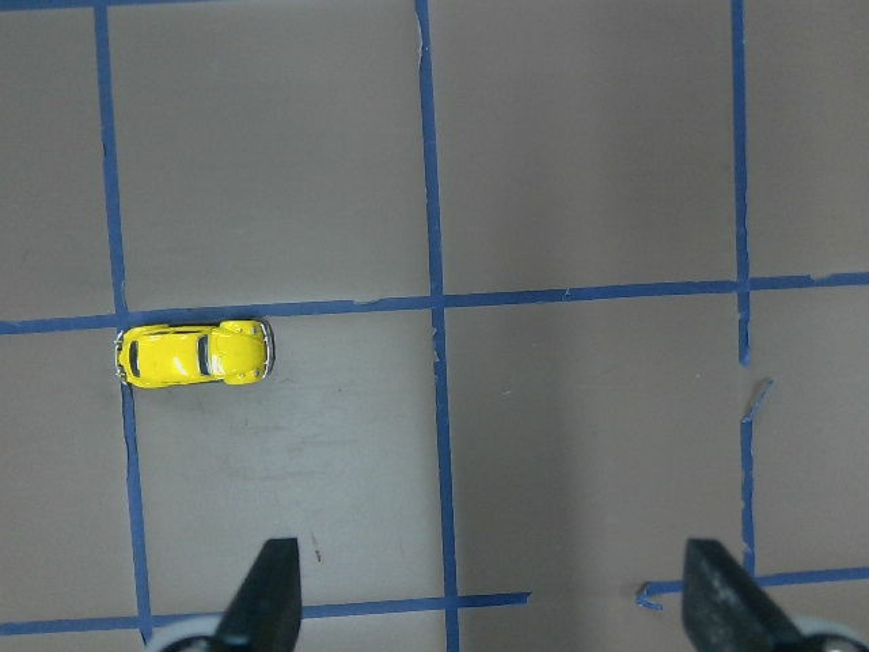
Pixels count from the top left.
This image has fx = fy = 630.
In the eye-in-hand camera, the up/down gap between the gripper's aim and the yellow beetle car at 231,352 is 0.6 cm up.
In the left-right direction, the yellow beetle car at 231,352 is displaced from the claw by 16.5 cm left.
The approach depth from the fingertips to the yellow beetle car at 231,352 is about 30.0 cm.
